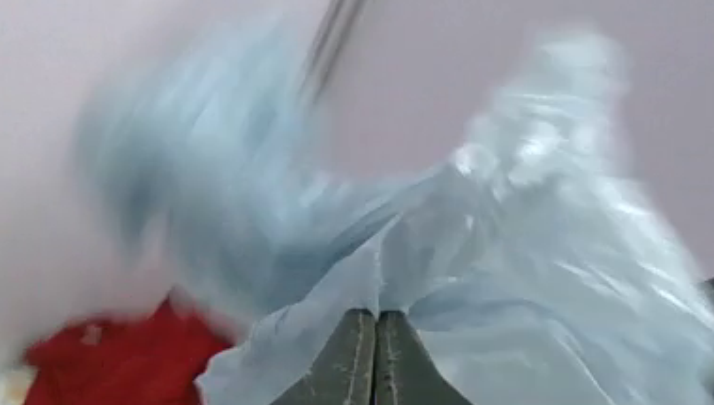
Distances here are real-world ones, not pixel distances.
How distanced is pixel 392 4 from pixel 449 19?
0.080 metres

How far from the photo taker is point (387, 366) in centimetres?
11.2

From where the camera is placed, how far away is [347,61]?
100.1 centimetres

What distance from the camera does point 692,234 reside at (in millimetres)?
748

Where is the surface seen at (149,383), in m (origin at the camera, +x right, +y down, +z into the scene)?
(-0.224, 0.197, 0.886)

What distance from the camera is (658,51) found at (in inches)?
30.36

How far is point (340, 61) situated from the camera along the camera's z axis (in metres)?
1.006

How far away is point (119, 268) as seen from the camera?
3.248 ft

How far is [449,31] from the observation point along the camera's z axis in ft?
3.007

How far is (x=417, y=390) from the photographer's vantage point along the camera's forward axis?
100mm

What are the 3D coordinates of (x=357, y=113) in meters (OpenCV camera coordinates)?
(0.002, -0.108, 0.996)

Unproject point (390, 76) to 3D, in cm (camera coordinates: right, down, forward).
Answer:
(4.2, -14.9, 96.4)

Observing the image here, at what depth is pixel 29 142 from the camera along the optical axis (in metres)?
0.804
